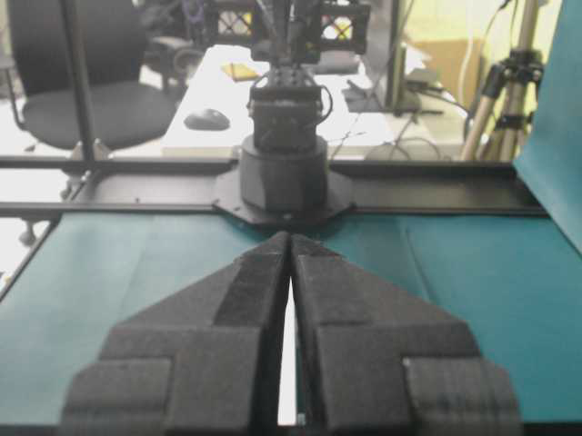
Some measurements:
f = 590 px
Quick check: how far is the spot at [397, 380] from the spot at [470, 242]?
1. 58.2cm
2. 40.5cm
1
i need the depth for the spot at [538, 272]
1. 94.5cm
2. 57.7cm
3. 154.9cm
2
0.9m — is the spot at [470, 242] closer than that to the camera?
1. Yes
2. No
1
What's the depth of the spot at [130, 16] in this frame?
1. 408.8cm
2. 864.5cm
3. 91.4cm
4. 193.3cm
4
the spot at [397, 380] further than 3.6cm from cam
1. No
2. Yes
2
